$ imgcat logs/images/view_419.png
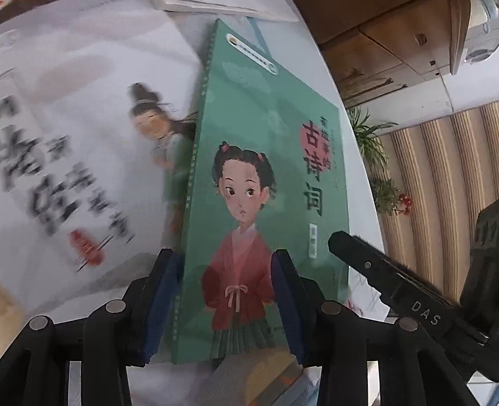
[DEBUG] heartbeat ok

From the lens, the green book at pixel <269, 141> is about 19 centimeters away.
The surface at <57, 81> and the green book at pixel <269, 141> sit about 14 centimeters from each other.
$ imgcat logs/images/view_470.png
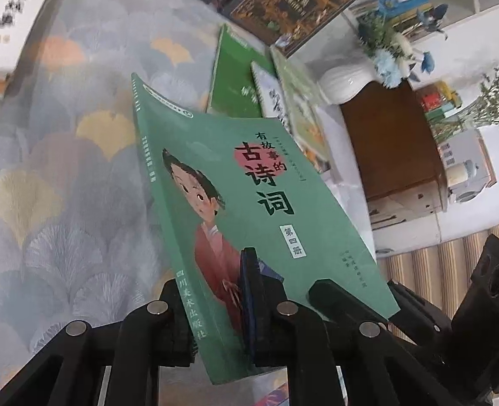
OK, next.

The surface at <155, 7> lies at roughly 27 centimeters from the camera.
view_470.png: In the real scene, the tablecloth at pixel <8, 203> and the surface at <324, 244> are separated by 22 centimeters, point to point.
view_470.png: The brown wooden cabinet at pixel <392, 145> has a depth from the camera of 64 centimeters.
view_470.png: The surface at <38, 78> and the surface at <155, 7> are 21 centimeters apart.
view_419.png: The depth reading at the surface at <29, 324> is 6 centimeters.
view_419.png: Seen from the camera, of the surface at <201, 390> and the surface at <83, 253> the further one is the surface at <201, 390>.
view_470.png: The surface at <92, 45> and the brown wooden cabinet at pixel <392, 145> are 70 centimeters apart.
